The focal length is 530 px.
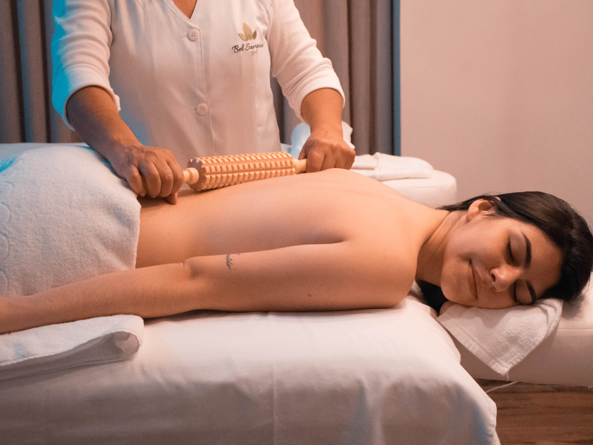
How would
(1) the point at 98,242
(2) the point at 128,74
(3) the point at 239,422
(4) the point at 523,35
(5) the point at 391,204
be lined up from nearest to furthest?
(3) the point at 239,422
(1) the point at 98,242
(5) the point at 391,204
(2) the point at 128,74
(4) the point at 523,35

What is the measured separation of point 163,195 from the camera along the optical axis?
109cm

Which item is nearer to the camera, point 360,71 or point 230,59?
point 230,59

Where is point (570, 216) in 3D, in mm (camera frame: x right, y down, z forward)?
(610, -13, 1175)

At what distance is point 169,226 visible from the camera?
1100mm

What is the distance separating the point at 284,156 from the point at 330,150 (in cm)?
13

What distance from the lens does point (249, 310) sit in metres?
1.01

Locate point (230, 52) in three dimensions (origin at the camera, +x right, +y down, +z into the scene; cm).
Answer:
(-18, -46, 142)

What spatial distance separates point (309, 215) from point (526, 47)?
2.02 m

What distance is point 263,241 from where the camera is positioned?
1.08m

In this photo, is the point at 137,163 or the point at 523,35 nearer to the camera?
the point at 137,163

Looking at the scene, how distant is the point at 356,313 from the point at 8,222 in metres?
0.66

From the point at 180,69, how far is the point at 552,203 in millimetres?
973

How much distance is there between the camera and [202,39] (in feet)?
4.58

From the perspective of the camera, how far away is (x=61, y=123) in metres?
2.93

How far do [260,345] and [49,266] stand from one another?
1.38 feet

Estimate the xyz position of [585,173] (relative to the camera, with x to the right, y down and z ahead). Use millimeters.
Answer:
(1454, -244, 2657)

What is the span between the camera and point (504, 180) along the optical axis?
8.80 ft

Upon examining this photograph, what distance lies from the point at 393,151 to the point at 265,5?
5.34 ft

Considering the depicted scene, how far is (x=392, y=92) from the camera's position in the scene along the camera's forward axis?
9.51 feet

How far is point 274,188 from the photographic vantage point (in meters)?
1.15

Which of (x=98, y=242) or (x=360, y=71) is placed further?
(x=360, y=71)

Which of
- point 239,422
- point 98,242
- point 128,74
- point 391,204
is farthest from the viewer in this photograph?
point 128,74
